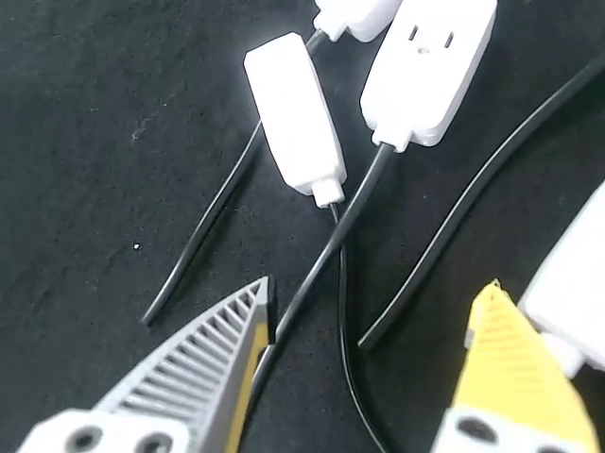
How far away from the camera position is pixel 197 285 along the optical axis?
0.17 meters

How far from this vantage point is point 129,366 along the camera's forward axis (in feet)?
0.56

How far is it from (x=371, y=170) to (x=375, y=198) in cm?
1.5

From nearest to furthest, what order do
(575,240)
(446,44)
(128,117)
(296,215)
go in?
(575,240), (446,44), (296,215), (128,117)

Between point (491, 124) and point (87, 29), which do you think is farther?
point (87, 29)

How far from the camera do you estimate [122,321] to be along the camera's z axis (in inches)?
6.91

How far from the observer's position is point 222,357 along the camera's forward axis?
3.75 inches

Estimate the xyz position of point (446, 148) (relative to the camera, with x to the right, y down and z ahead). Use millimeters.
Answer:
(54, -26, 151)

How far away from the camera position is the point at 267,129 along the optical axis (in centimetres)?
14.3

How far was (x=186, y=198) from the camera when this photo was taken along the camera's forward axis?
179 mm

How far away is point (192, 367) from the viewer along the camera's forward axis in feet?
0.30

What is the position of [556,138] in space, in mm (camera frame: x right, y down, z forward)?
(87, -27, 142)

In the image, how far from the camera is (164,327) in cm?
16.9

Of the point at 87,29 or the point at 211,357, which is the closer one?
the point at 211,357

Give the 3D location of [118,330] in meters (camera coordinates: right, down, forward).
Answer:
(-0.070, 0.044, 0.175)

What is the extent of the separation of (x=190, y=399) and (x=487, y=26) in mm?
138

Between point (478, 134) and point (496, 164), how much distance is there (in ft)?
0.04

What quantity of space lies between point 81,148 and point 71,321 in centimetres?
7.9

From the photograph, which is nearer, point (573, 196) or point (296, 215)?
point (573, 196)

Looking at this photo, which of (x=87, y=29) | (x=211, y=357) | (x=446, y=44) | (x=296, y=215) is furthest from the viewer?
(x=87, y=29)

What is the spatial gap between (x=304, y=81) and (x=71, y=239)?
0.414 feet

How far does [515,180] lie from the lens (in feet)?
0.47

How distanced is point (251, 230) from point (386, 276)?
5.4 cm
